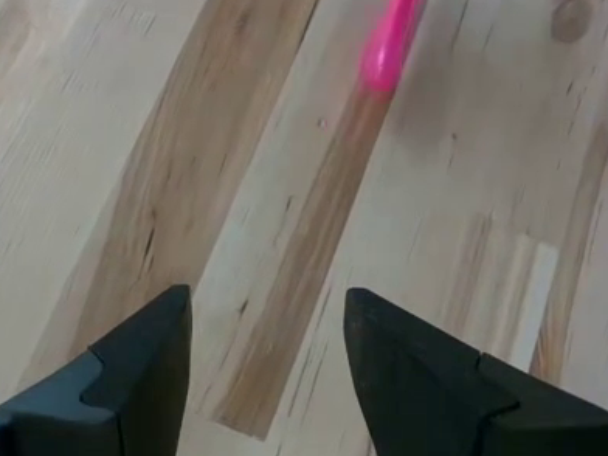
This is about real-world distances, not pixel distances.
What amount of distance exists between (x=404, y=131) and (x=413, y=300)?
0.073 metres

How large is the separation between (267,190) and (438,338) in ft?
0.421

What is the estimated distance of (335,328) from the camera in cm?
20.0

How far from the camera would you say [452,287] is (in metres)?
0.216

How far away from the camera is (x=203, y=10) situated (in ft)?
0.704

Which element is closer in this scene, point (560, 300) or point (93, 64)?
point (93, 64)

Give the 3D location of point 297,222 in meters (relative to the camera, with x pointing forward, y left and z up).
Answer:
(0.205, 0.003, 0.002)

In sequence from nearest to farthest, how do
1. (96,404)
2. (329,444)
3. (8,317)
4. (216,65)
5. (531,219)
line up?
(96,404) < (8,317) < (329,444) < (216,65) < (531,219)

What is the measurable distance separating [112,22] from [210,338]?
0.138m

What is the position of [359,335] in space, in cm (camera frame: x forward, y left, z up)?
(10.0, -1.0, -2.1)

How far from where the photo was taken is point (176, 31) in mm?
209

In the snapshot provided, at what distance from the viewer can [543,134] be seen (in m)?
0.244

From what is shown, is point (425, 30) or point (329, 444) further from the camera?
point (425, 30)

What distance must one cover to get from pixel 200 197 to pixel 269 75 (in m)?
0.063

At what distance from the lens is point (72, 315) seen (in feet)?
0.572

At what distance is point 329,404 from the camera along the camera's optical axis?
0.192m

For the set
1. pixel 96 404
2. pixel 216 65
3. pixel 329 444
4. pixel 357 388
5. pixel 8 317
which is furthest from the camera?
pixel 216 65

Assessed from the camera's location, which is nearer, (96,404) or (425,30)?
(96,404)

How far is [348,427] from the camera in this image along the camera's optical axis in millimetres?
192

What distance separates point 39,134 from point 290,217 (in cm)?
10.5

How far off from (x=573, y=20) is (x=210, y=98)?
0.185 meters

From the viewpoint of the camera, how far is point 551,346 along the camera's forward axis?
0.222m

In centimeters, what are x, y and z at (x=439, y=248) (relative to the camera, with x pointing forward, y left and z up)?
(21.8, -5.5, -0.9)
